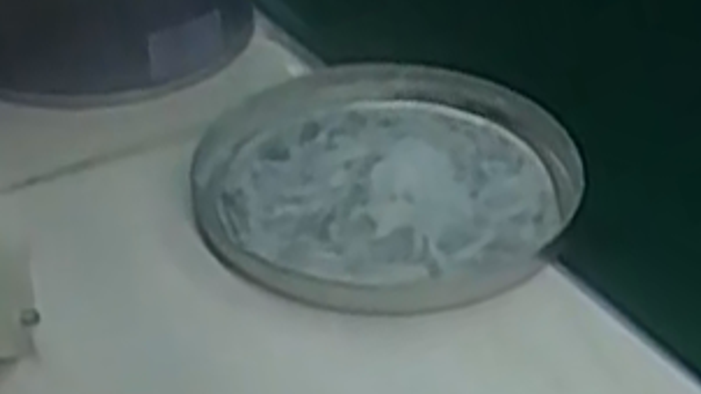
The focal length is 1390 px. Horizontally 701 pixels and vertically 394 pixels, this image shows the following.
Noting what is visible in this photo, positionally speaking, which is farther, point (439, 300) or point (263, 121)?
point (263, 121)

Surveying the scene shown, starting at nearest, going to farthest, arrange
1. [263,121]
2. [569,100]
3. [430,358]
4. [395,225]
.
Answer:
1. [430,358]
2. [395,225]
3. [263,121]
4. [569,100]

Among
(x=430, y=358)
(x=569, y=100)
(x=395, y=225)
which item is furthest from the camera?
(x=569, y=100)

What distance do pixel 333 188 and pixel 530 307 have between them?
8.9 centimetres

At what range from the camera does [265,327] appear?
420mm

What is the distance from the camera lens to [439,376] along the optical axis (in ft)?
1.32

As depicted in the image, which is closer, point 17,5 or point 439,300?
point 439,300

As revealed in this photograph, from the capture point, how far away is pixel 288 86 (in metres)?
0.53

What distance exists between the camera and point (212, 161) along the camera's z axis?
48.0 centimetres

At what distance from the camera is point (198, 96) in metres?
0.54

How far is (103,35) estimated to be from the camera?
565 millimetres

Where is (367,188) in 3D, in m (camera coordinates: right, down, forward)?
(0.006, -0.003, 0.478)

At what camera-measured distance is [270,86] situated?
539 mm

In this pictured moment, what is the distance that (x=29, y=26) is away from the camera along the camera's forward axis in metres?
0.57

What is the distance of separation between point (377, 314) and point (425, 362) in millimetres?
26

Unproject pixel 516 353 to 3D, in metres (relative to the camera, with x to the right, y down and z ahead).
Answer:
(0.049, 0.046, 0.411)

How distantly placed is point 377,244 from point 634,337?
88 millimetres

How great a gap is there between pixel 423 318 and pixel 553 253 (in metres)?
0.06

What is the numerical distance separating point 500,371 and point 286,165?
12.0cm

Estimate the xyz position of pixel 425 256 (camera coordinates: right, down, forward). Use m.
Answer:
(0.024, 0.019, 0.448)

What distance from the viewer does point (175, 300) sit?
42.6 cm

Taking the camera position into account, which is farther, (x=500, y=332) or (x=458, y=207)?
(x=458, y=207)

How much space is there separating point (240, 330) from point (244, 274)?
24mm
